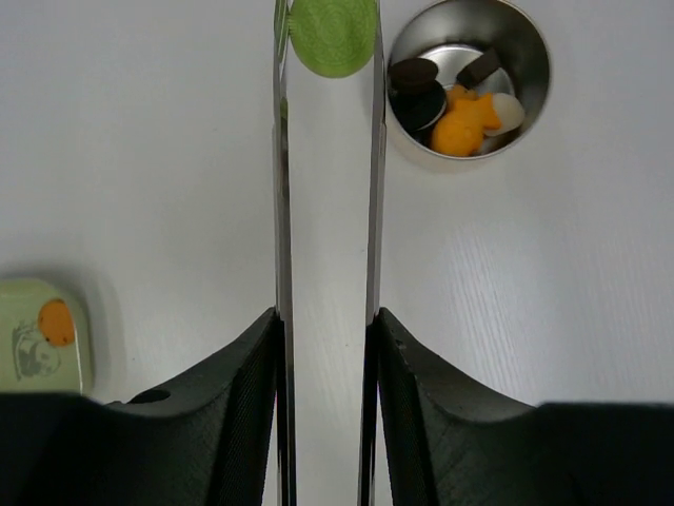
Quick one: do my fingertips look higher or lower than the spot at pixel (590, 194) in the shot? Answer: The fingertips are lower in the shot.
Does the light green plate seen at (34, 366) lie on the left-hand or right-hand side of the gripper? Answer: The lateral correction needed for the light green plate seen at (34, 366) is to the left.
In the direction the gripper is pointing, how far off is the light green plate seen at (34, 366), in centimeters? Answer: The forward offset of the light green plate seen at (34, 366) from the gripper's fingertips along the gripper's axis is 9.1 centimeters.
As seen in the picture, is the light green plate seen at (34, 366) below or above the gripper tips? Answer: The light green plate seen at (34, 366) appears below the gripper tips in the picture.
